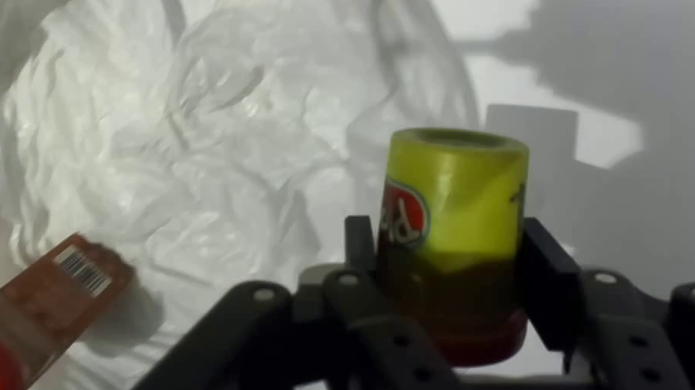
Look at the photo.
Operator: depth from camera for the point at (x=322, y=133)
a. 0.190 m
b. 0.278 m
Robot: b
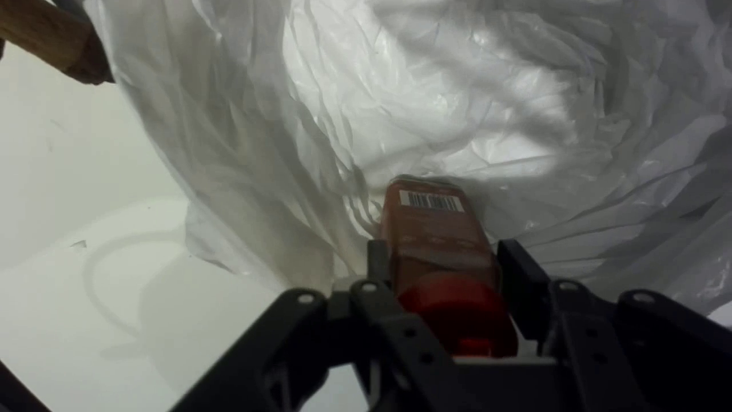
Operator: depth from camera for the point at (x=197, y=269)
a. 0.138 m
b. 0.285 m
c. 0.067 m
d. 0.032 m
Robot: b
